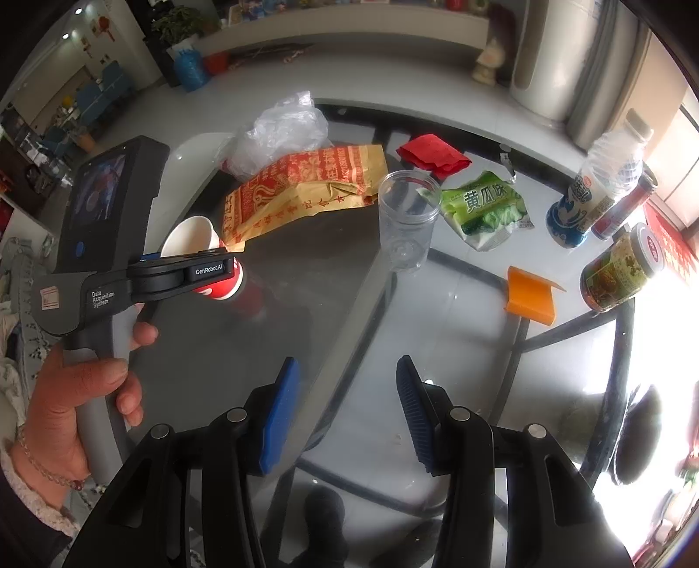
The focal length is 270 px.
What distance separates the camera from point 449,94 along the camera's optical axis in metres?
1.041

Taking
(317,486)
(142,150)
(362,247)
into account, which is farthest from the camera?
(317,486)

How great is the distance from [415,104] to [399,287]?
967 millimetres

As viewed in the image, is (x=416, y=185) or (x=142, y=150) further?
(x=416, y=185)

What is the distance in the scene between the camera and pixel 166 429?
6.4cm

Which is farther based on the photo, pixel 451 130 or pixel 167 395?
pixel 451 130

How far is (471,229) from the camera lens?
0.772ft

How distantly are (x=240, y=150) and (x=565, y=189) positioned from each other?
1.552 ft

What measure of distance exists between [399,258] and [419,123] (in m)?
0.276

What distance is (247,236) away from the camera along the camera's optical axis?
0.276 m

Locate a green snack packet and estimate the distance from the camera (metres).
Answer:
(485, 209), 0.249 metres

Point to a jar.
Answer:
(619, 266)

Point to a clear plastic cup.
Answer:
(406, 217)

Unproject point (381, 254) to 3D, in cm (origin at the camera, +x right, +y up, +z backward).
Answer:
(4.0, 5.1, -32.6)

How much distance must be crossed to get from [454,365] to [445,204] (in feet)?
1.680

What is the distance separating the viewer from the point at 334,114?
0.391 metres

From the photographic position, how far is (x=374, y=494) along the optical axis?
55.5 cm

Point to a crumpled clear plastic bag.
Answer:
(280, 126)

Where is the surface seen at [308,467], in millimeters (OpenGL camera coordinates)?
(-106, -447, -599)

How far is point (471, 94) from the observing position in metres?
1.033

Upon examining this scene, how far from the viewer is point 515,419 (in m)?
0.567

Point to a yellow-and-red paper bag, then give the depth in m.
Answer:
(305, 188), 0.251 m

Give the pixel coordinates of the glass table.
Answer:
(305, 284)
